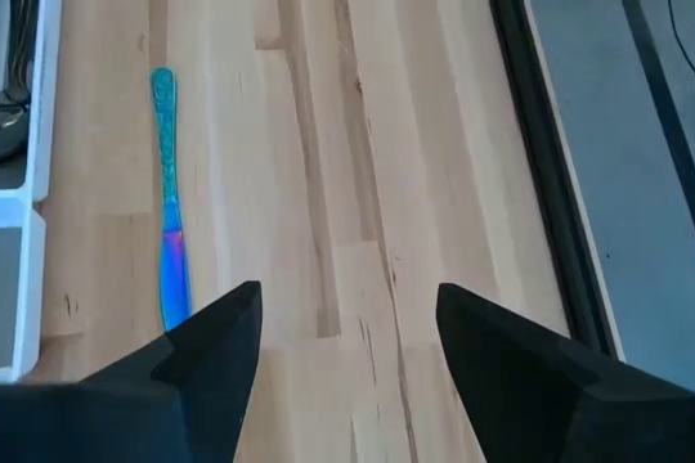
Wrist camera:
Say whether the arm needs to shift left or right to align with the rainbow knife. Reply in plain English.
=> That's left.
Where along the depth axis is the rainbow knife, counting from the camera? Reply in plain English.
=> 29.7 centimetres from the camera.
